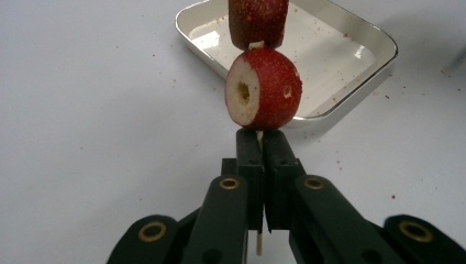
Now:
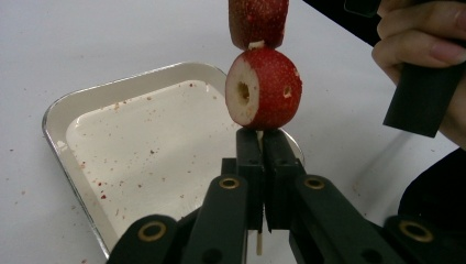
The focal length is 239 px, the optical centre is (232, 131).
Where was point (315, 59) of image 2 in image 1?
out of view
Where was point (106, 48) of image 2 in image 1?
out of view
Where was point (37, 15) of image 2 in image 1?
out of view
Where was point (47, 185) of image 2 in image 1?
[189, 76]
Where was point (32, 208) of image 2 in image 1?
[185, 89]
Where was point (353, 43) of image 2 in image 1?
out of view
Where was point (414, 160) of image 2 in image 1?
out of view
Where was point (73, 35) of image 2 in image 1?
out of view
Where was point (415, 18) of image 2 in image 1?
out of view
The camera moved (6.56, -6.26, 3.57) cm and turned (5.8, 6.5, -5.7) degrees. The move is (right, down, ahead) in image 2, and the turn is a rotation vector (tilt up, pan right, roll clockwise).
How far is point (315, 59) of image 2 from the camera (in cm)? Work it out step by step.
Same point in image 1: out of view, so can't triangulate
Estimated depth ≈ 33.8 cm
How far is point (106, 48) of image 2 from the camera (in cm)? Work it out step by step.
Same point in image 1: out of view, so can't triangulate
Estimated depth ≈ 24.3 cm
